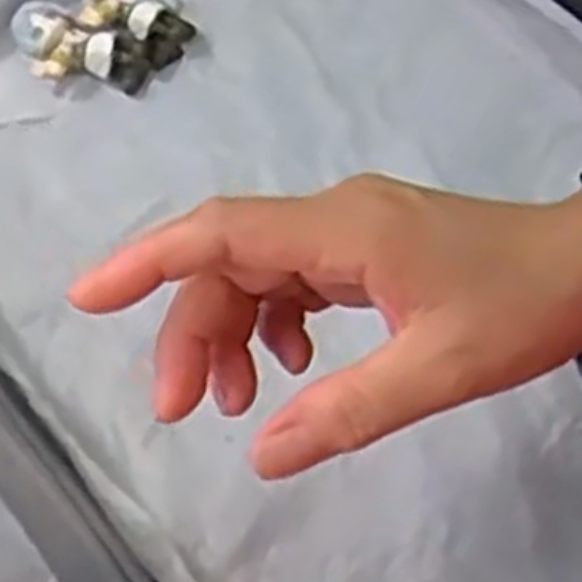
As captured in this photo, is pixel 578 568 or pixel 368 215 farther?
pixel 578 568

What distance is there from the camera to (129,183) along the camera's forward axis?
1.755ft

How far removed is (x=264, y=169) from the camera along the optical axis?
0.530 m

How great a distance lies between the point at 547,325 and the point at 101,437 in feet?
0.728

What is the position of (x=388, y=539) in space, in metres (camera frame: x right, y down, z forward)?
(0.036, 0.092, 0.435)

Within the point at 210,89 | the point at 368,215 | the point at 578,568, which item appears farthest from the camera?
the point at 210,89

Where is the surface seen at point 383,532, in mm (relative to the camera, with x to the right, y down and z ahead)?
(35, 89, 436)

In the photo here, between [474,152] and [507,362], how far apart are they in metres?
0.223

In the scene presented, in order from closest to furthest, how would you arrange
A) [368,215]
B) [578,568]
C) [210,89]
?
[368,215] < [578,568] < [210,89]

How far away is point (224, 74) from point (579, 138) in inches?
6.60

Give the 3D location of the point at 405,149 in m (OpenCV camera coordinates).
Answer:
(0.051, -0.063, 0.523)

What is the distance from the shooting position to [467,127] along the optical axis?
52.3 cm

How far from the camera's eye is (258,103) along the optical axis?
542 millimetres

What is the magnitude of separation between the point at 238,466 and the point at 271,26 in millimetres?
217

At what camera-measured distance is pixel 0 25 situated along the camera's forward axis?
56.2 centimetres

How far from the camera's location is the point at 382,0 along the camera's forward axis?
1.819 ft

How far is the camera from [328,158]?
0.526 metres

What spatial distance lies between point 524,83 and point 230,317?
0.795 feet

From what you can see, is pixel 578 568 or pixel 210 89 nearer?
pixel 578 568

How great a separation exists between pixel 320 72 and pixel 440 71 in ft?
0.182

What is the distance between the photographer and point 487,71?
531 millimetres

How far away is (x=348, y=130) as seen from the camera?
0.530 m
